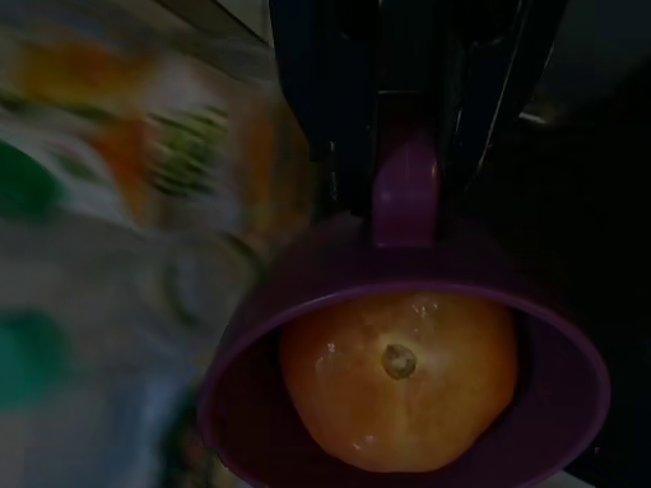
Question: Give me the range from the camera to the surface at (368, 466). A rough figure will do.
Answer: The surface at (368, 466) sits about 13 cm away.

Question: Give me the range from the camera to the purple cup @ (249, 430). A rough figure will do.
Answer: The purple cup @ (249, 430) sits about 13 cm away.

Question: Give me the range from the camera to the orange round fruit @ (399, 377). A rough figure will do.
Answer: The orange round fruit @ (399, 377) sits about 12 cm away.

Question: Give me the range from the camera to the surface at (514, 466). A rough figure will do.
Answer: The surface at (514, 466) sits about 13 cm away.

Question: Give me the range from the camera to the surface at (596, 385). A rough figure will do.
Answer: The surface at (596, 385) sits about 12 cm away.

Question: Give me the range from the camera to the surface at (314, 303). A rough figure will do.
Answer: The surface at (314, 303) sits about 9 cm away.

